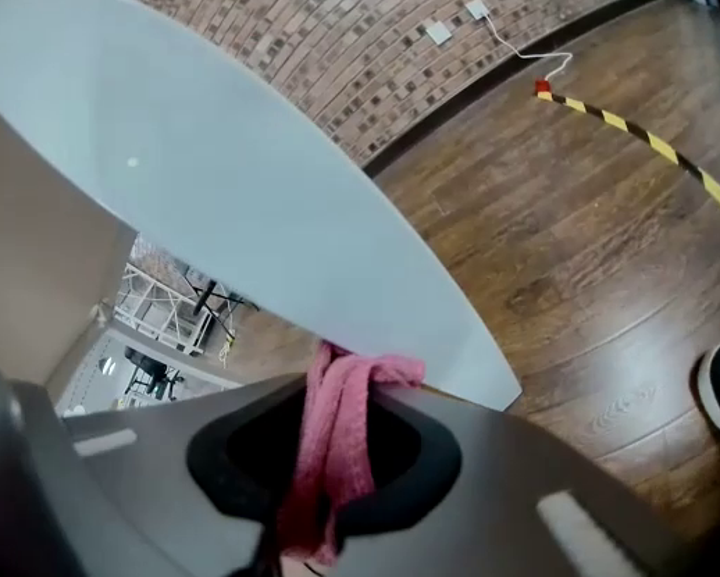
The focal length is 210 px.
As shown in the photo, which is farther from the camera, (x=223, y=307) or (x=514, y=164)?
(x=223, y=307)

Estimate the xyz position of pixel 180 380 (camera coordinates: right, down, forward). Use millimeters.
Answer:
(-2939, 1624, 2639)

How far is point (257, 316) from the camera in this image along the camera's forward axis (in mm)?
1385

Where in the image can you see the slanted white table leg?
[231,202]

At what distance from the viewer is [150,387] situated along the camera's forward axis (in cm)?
225.7

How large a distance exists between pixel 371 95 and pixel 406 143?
12.51 inches

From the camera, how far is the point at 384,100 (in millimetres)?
826

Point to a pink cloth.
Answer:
(334, 452)

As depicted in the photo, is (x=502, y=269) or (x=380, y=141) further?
(x=380, y=141)

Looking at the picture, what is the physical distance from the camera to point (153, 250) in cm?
162.1

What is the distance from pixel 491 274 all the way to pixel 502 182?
30.4 centimetres

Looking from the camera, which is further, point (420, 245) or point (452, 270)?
point (452, 270)

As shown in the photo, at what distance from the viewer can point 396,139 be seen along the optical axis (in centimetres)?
98.4

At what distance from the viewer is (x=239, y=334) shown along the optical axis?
149.1 centimetres

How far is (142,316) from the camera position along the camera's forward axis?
2.183 metres

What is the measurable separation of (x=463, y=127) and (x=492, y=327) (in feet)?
2.975

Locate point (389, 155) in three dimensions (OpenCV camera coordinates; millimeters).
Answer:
(185, -742, 1052)

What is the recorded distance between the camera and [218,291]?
2.160 m

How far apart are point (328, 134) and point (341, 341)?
1227 mm
